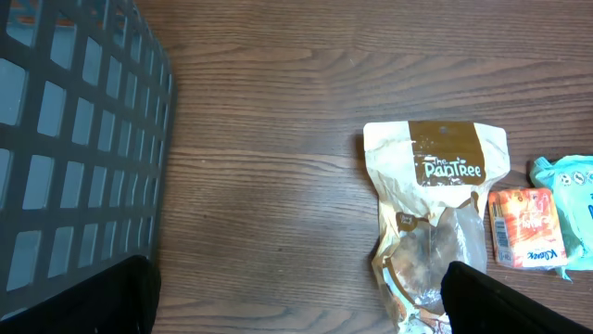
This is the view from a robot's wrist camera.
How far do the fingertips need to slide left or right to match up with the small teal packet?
From here, 270 millimetres right.
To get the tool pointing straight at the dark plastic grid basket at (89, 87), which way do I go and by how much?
Jog 122 millimetres left and 37 millimetres up.
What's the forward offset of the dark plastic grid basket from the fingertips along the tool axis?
107 millimetres in the pointing direction.
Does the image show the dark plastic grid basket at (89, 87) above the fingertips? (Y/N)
Y.
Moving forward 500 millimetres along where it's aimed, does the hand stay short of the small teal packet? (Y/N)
N
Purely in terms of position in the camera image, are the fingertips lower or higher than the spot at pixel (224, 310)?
The fingertips are higher in the camera image.
